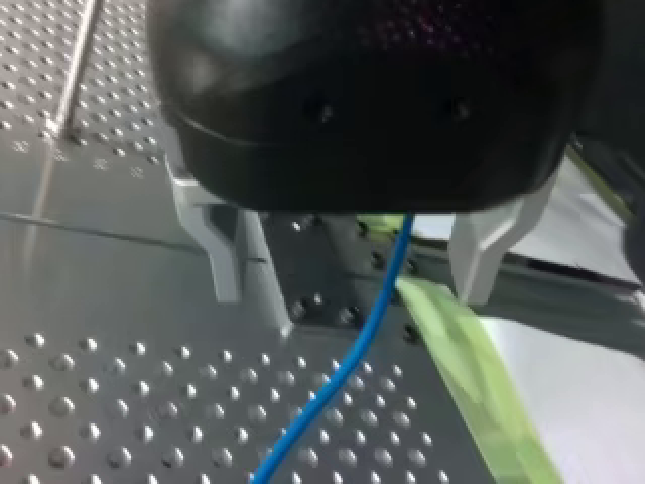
Compare the depth of the spot at pixel <531, 236> and the spot at pixel <19, 216>; which is closer to the camera? Reply in plain English.
It looks like the spot at pixel <19, 216> is nearer.
Which one's nearer, the spot at pixel <23, 160> or the spot at pixel <635, 289>? Reply in plain English.
The spot at pixel <23, 160>, by the look of it.
Which is farther away in this picture, the spot at pixel <164, 396> or the spot at pixel <615, 261>? Reply in plain English.
The spot at pixel <615, 261> is more distant.
need distance the spot at pixel <164, 396> to the spot at pixel <531, 236>
Reply in plain English.
~413 mm
From the camera, how far is the spot at pixel <29, 355>? Reply in plain English.
That's 232 mm.
Measure how far the spot at pixel <29, 355> and the spot at pixel <635, 289> are from each other. Reply in plain English.
About 542 mm.
Measure how far the spot at pixel <615, 261> and the spot at pixel <19, 216> are from each other. Reply in plain English.
Roughly 550 mm in a straight line.
